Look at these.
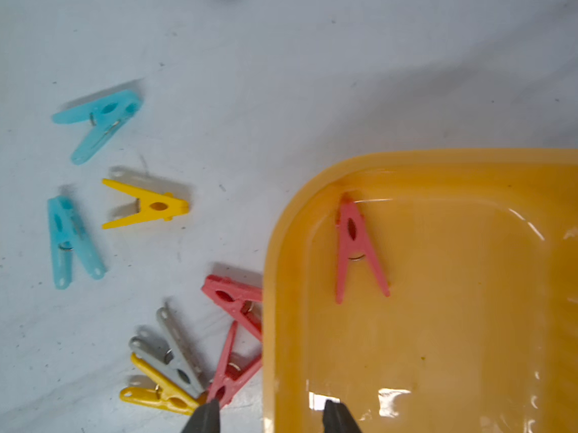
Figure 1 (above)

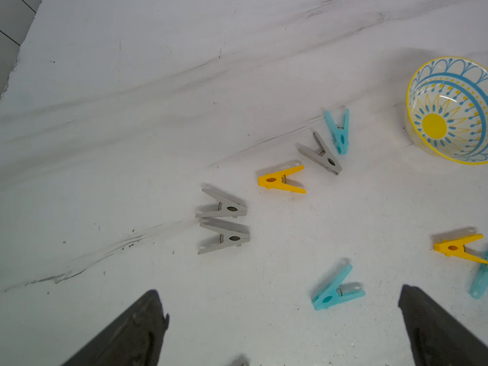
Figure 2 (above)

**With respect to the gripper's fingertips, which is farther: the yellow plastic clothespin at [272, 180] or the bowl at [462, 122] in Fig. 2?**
the bowl

